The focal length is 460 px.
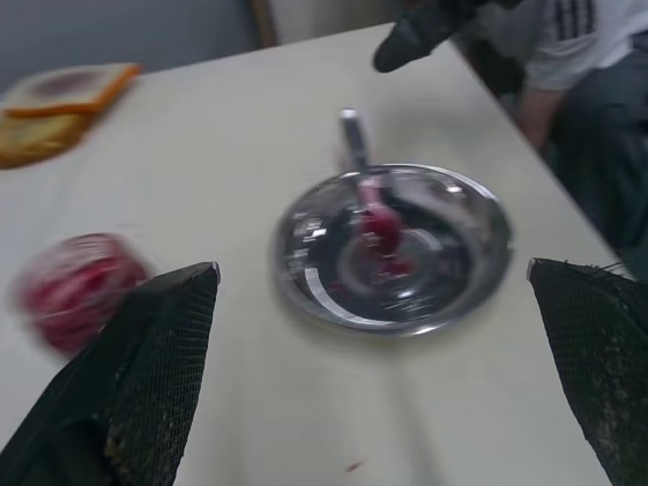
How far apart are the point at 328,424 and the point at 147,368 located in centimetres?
17.6

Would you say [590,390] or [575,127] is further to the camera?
[575,127]

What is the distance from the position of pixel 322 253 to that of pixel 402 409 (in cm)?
11.0

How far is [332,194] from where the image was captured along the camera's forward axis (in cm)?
31.3

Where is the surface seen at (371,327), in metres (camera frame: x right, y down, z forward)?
(0.025, 0.045, 0.244)

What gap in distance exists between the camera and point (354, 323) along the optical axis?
0.814 feet

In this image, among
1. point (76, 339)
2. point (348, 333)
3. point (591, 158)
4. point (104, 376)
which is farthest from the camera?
point (591, 158)

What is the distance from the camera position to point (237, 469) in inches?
8.52

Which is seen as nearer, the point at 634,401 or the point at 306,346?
the point at 634,401

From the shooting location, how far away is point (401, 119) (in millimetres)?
441

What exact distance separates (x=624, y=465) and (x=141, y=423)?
7.2 centimetres

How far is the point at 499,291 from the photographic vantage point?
10.41 inches

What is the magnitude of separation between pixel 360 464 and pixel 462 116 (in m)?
0.390

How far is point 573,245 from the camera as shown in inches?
11.09

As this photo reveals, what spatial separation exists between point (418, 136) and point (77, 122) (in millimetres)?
368

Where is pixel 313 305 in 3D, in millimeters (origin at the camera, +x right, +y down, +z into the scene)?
(-6, 35, 257)

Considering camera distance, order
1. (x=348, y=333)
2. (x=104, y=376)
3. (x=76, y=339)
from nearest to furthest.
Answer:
1. (x=104, y=376)
2. (x=76, y=339)
3. (x=348, y=333)

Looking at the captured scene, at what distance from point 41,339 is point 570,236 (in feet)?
0.975

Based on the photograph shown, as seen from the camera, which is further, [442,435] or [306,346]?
[306,346]

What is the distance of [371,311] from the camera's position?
0.263 metres

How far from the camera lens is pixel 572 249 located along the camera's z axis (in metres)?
0.278

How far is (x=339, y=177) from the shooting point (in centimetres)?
32.0

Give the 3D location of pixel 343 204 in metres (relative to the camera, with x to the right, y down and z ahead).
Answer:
(0.013, -0.026, 0.312)
